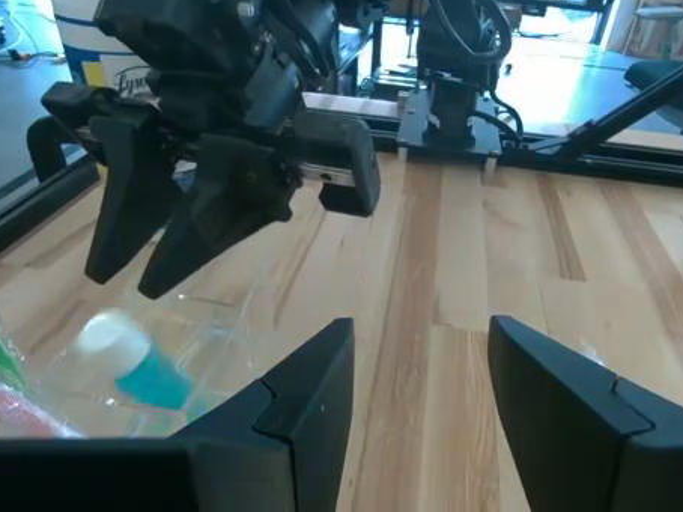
To get my fingers lined up with the white cap, which way and how far do I move sideways (millimetres)?

Just about 127mm to the left.

Tell me how much farther the gripper must advance to line up with the white cap. I need it in millimetres.

About 86mm.

